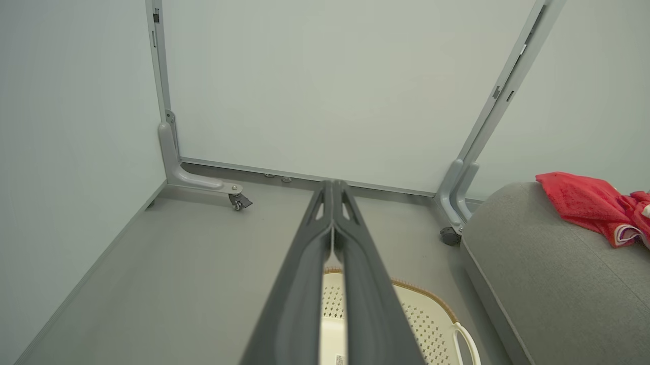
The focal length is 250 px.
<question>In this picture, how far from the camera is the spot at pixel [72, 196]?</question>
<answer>~389 millimetres</answer>
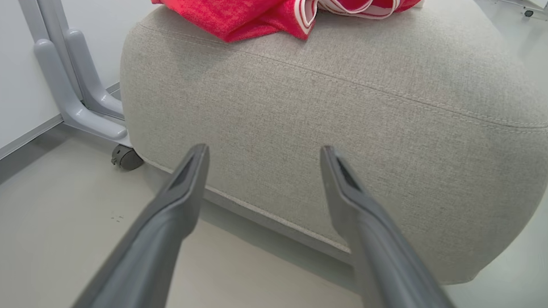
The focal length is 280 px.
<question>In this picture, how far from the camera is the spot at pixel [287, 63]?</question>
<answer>~295 millimetres</answer>
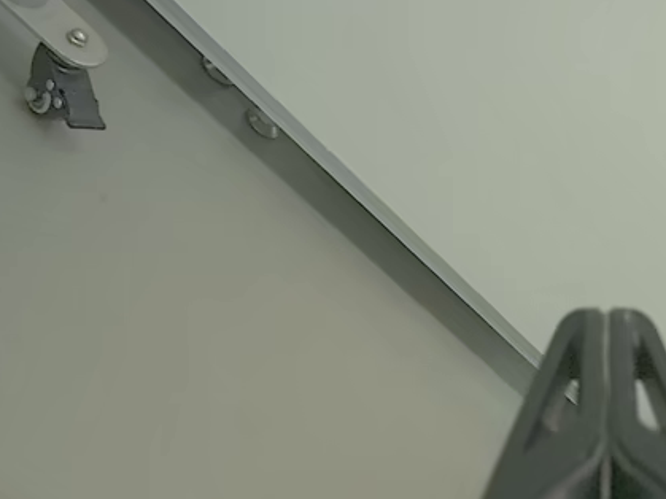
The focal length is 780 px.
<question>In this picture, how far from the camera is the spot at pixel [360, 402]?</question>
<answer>~784 millimetres</answer>
